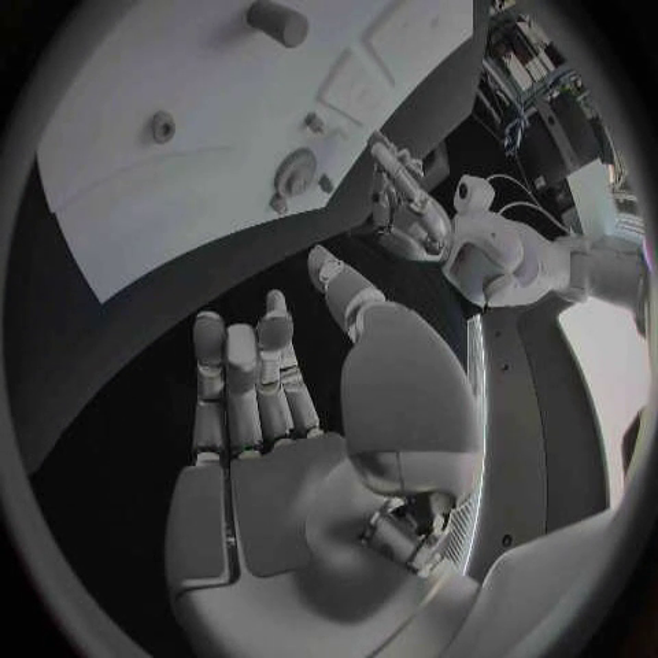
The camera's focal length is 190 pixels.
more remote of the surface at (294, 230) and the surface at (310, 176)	surface at (294, 230)
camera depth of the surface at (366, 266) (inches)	45.8
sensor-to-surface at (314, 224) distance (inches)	17.1
